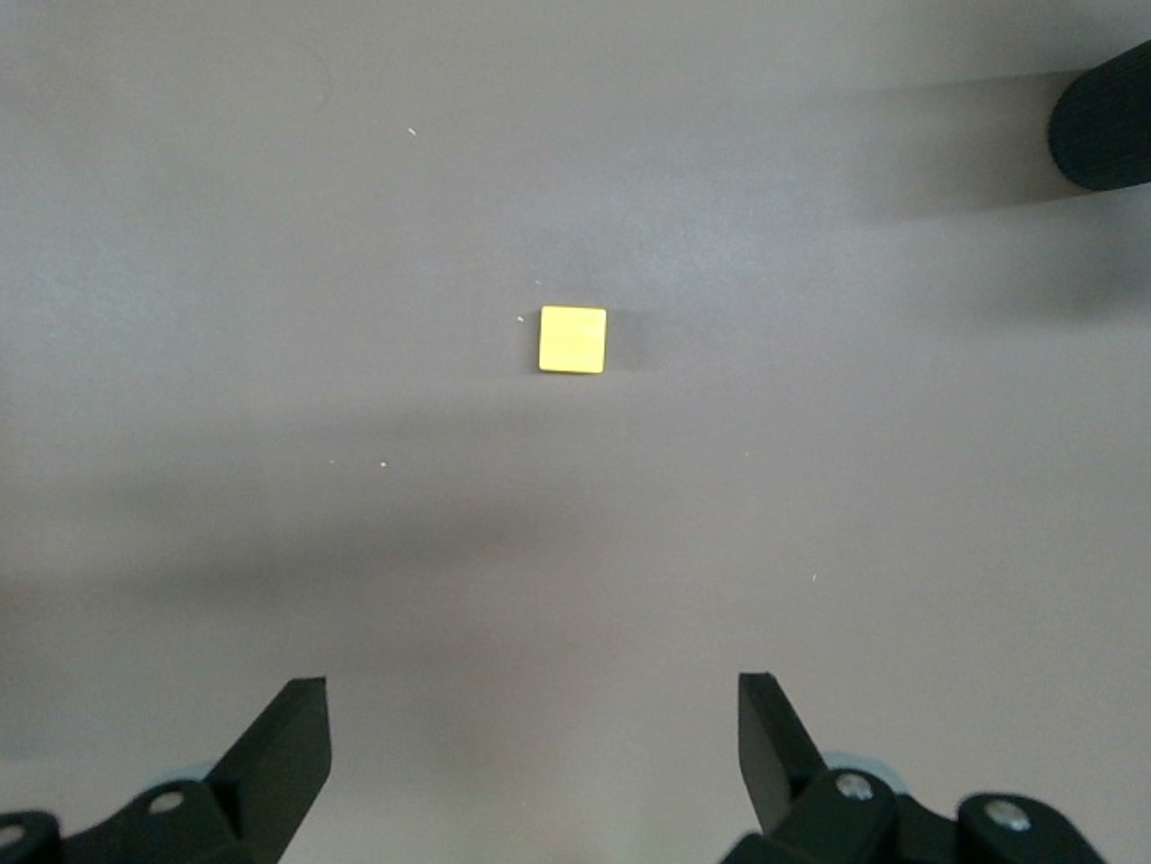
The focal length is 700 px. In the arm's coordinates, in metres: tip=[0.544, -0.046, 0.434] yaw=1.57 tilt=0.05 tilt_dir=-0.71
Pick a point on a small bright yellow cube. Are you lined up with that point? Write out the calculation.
Small bright yellow cube: pixel (572, 332)
Going straight down, the gripper lands at: (577, 428)
Gap right in the image ≈ -0.002 m
Gap up in the image ≈ 0.082 m
Image right, in the arm's axes = (cos(yaw), sin(yaw)) = (cos(1.57), sin(1.57)) = (0.001, 1.000)
Image up, in the arm's axes = (-sin(yaw), cos(yaw)) = (-1.000, 0.001)
Move = gap right × image right + gap up × image up = -0.002 × (0.001, 1.000) + 0.082 × (-1.000, 0.001) = (-0.082, -0.002) m
New position = tip + move = (0.544, -0.046) + (-0.082, -0.002) = (0.462, -0.048) m
Distance to move = √((-0.082)² + (-0.002)²) = 0.082 m
Lined up (within 0.02 m)? 0.082 ≥ 0.02, so no
